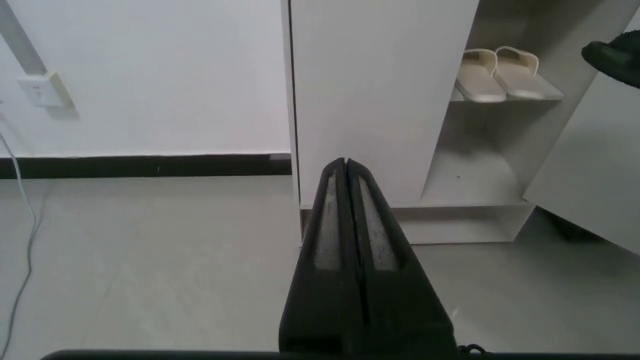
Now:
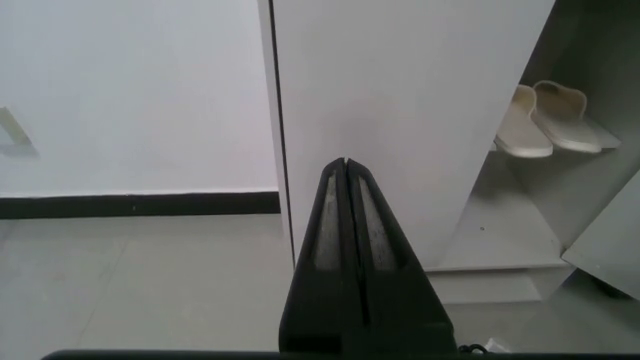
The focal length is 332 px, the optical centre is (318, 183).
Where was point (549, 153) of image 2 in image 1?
[503, 99]
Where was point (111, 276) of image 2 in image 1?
[141, 222]
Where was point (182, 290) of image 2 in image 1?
[203, 233]
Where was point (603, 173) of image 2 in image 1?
[551, 121]
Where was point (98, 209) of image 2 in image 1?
[127, 169]
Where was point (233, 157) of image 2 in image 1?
[247, 120]
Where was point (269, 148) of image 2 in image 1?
[278, 112]
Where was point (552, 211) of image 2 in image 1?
[517, 161]
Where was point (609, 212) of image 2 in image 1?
[554, 150]
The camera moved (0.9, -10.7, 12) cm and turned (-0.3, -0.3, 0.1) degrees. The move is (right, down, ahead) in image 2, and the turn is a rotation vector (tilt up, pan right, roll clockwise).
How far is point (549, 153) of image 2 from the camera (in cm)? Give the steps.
In image 1: (503, 99)
Lens distortion: small
Corrected for the turn = (503, 99) rotated by (0.3, 0.3, -0.1) degrees = (505, 97)
Shift in y = 97 - 153 = -56 px
Pixels from centre = 97 - 183 = -86 px
Depth = (focal length × move down - pixels from centre × move ahead) / shift = (332 × (-10.7) - (-86) × 12) / (-56) = (-3552.4 - (-1032)) / (-56) = -2520.4 / (-56) = 45.0 cm
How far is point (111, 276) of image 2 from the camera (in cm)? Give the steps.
In image 1: (141, 222)
Lens distortion: small
Corrected for the turn = (141, 222) rotated by (0.3, 0.3, -0.1) degrees = (143, 220)
Shift in y = 220 - 276 = -56 px
Pixels from centre = 220 - 183 = 37 px
Depth = (focal length × move down - pixels from centre × move ahead) / shift = (332 × (-10.7) - 37 × 12) / (-56) = (-3552.4 - 444) / (-56) = -3996.4 / (-56) = 71.4 cm
